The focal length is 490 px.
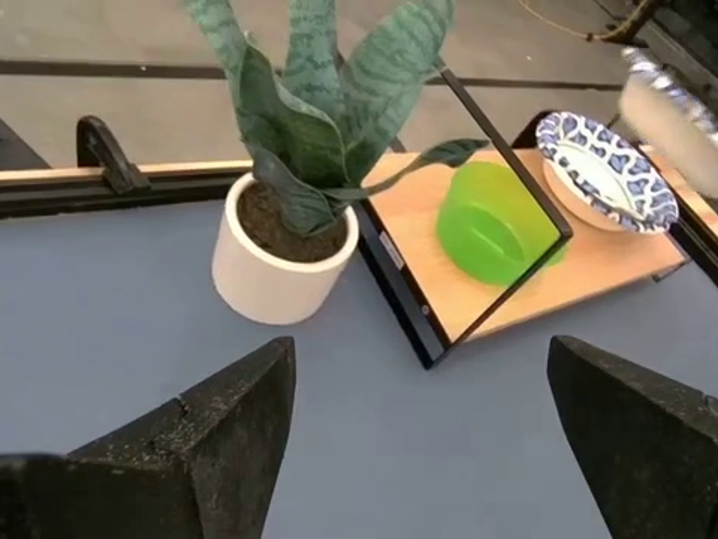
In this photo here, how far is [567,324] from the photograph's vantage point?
1.688 feet

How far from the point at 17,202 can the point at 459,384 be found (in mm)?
360

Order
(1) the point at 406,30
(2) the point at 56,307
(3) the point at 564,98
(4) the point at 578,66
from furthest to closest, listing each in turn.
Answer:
(4) the point at 578,66, (3) the point at 564,98, (2) the point at 56,307, (1) the point at 406,30

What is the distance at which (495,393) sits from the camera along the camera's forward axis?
42.1 centimetres

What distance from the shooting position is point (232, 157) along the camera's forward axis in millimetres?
1735

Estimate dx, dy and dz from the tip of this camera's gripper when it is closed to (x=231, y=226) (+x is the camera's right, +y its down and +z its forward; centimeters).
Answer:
(-9.8, -4.8, 21.2)

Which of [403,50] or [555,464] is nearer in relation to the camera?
[403,50]

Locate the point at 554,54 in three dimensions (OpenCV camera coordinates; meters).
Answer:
(1.609, -1.770, 3.925)

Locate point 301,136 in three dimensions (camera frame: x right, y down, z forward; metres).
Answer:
(-0.028, -0.066, 0.243)

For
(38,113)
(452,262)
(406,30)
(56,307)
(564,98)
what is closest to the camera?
(406,30)

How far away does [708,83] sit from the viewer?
15.416 ft

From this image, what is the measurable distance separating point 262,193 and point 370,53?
0.403 ft

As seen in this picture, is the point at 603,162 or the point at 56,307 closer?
the point at 56,307

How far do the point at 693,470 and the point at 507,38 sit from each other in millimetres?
4245

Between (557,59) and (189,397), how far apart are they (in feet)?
14.766

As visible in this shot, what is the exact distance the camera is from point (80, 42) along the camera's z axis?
1820 millimetres

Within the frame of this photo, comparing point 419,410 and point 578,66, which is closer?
point 419,410

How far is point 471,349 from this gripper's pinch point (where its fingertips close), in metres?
0.349

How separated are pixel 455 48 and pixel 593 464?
3555mm

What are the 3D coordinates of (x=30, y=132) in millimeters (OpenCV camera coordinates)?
(-977, -408, 1478)

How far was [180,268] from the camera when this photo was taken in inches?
14.82

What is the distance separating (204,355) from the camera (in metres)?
0.344

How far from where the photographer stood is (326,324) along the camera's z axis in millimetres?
399

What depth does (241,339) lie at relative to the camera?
0.362 metres

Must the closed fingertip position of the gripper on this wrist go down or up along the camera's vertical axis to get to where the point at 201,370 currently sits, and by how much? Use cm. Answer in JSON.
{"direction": "down", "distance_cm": 4.9}

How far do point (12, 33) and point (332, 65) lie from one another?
6.472ft

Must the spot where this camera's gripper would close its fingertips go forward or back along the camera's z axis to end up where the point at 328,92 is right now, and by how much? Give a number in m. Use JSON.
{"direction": "forward", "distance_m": 0.178}
